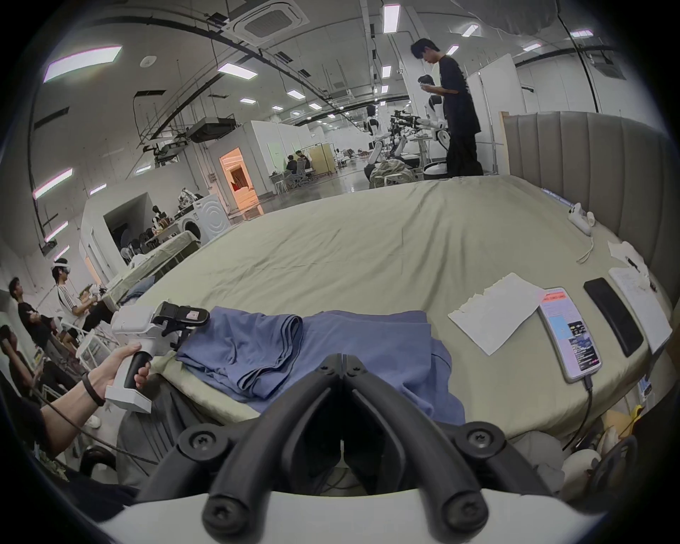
(1) What's the z-distance of the surface at (x=485, y=272) from the camera, in meters?
Solution: 0.28
(2) Compute the depth of the surface at (x=204, y=203) in camera coordinates. Give it in meters.
Solution: 2.38
(3) Checking: how far is the surface at (x=412, y=253) from my camera right now, in meters?
Solution: 0.39
(4) Ranking the surface at (x=503, y=173) and the surface at (x=370, y=203) by distance from the camera, which comes out farther?
Solution: surface at (x=503, y=173)
